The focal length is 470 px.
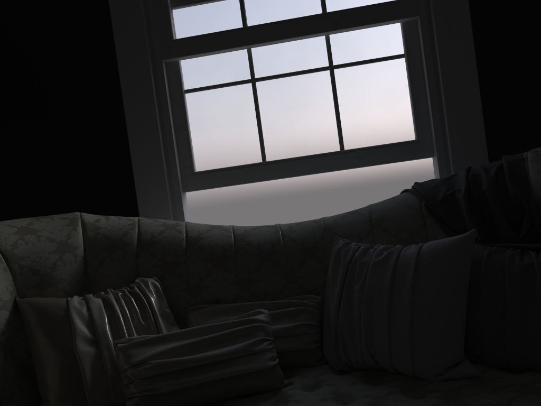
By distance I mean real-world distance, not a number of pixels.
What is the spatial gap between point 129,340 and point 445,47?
2005 mm

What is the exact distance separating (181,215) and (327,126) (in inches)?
36.6

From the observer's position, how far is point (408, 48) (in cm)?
246

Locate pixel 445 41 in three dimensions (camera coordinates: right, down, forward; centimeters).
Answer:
(88, -86, 235)

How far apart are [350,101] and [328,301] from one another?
1.22 meters

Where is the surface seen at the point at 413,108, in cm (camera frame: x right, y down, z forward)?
(75, -55, 246)

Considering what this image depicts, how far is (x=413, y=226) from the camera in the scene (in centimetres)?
186

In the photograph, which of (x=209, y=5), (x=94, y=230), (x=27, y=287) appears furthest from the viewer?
(x=209, y=5)

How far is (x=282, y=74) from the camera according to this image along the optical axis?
2543mm

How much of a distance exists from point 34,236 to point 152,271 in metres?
0.47

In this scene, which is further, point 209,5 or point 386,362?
point 209,5

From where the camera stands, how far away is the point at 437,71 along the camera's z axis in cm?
240

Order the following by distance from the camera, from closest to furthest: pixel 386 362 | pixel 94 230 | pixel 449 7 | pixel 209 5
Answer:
pixel 386 362
pixel 94 230
pixel 449 7
pixel 209 5

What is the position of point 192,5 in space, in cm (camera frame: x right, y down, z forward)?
(-42, -112, 253)

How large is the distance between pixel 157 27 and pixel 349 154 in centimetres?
124

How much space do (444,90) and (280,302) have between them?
54.8 inches

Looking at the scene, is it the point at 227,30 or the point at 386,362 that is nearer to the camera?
the point at 386,362

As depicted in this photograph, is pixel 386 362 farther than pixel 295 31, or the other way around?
pixel 295 31

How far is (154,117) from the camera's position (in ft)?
8.26

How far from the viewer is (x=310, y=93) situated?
2538mm

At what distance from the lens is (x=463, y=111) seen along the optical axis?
236cm

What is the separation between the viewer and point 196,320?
1809 millimetres

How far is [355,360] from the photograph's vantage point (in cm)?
157
